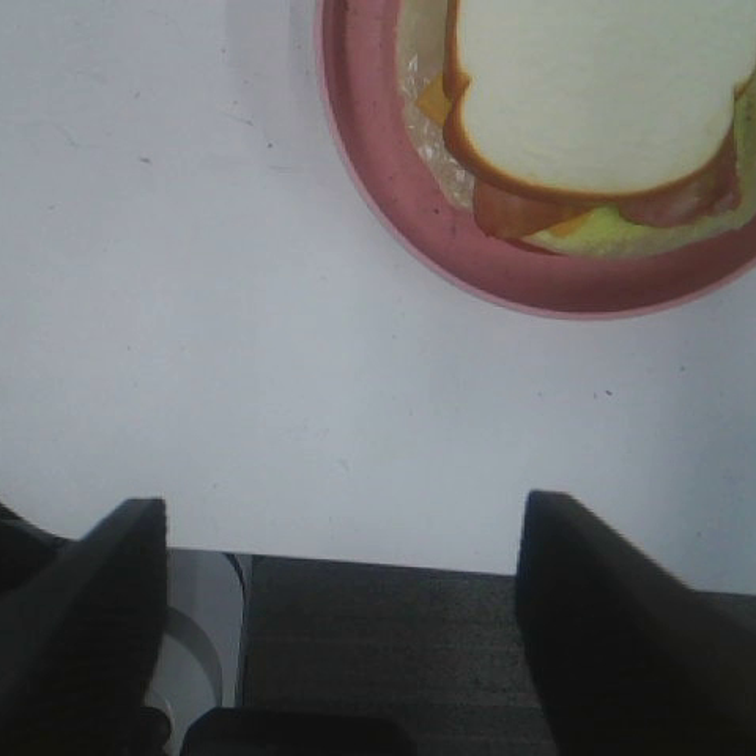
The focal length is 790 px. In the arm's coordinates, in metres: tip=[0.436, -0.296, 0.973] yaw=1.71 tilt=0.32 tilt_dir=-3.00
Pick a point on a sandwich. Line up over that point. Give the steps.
Sandwich: pixel (610, 111)
Going straight down, the gripper lands at: (330, 403)
Offset right in the image ≈ 0.094 m
Offset up in the image ≈ 0.107 m
Image right, in the arm's axes = (cos(yaw), sin(yaw)) = (cos(1.71), sin(1.71)) = (-0.139, 0.990)
Image up, in the arm's axes = (-sin(yaw), cos(yaw)) = (-0.990, -0.139)
Move = offset right * image right + offset up * image up = 0.094 * (-0.139, 0.990) + 0.107 * (-0.990, -0.139) = (-0.119, 0.078) m
New position = tip + move = (0.436, -0.296) + (-0.119, 0.078) = (0.317, -0.218) m
Length of the move = sqrt((-0.119)^2 + 0.078^2) = 0.142 m
Lined up before the move (within 0.02 m)? 0.142 >= 0.02, so no
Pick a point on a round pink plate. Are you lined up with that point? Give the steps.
Round pink plate: pixel (381, 189)
Going straight down, the gripper lands at: (330, 403)
Offset right in the image ≈ 0.019 m
Offset up in the image ≈ 0.086 m
Image right, in the arm's axes = (cos(yaw), sin(yaw)) = (cos(1.71), sin(1.71)) = (-0.139, 0.990)
Image up, in the arm's axes = (-sin(yaw), cos(yaw)) = (-0.990, -0.139)
Move = offset right * image right + offset up * image up = 0.019 * (-0.139, 0.990) + 0.086 * (-0.990, -0.139) = (-0.088, 0.007) m
New position = tip + move = (0.436, -0.296) + (-0.088, 0.007) = (0.348, -0.289) m
Length of the move = sqrt((-0.088)^2 + 0.007^2) = 0.088 m
Lined up (within 0.02 m)? 0.088 >= 0.02, so no
